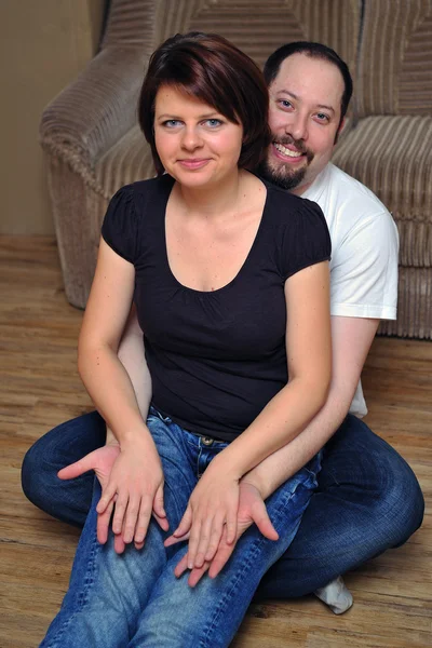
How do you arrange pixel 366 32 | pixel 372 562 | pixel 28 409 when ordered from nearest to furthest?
pixel 372 562
pixel 28 409
pixel 366 32

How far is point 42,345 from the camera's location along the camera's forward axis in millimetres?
2678

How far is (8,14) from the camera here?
10.1 ft

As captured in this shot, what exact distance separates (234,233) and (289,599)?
0.68 meters

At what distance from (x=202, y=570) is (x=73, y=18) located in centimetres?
217

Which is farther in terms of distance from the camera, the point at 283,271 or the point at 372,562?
the point at 372,562

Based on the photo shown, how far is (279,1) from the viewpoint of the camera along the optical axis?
2.87m

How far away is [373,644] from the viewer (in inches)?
63.6

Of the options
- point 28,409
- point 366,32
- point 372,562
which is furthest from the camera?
point 366,32

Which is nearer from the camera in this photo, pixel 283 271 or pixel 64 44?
pixel 283 271

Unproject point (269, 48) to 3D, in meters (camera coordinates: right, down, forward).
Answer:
(0.16, -0.84, 2.88)

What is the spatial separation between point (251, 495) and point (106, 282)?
0.44 meters

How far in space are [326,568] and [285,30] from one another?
1821 mm

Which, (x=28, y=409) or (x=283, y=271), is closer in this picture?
(x=283, y=271)

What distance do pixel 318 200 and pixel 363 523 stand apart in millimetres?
596

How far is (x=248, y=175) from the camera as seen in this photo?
1.59 meters

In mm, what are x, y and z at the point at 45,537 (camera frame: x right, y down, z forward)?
(-345, 432, 1911)

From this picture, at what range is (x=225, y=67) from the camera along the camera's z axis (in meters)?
1.40

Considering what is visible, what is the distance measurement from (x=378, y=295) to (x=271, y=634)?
0.63 m

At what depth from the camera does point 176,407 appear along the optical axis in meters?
1.63

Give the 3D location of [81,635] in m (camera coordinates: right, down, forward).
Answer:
(-0.19, 0.44, 1.33)

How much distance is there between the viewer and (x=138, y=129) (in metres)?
2.86

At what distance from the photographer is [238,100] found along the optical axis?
4.68 feet
